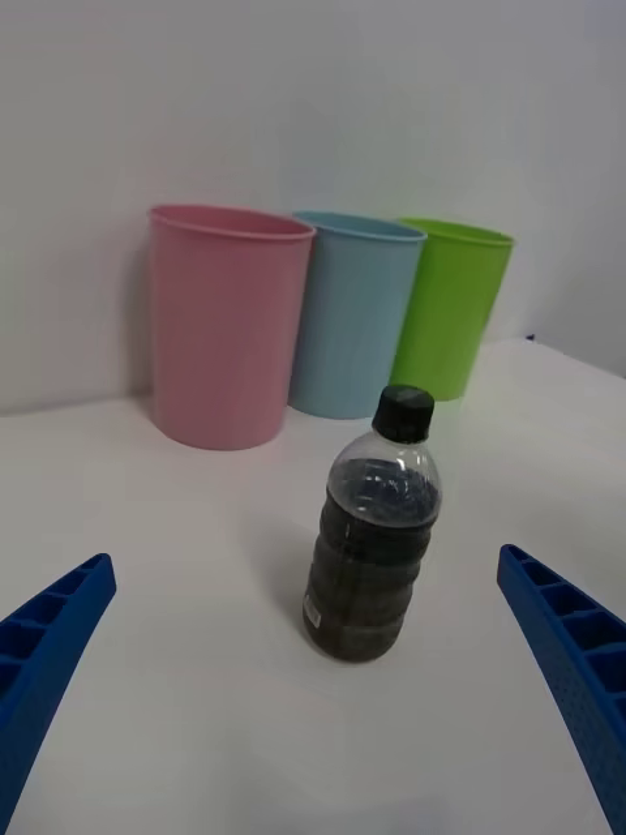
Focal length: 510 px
* **required jaw opening for the bottle:** 6.5cm.
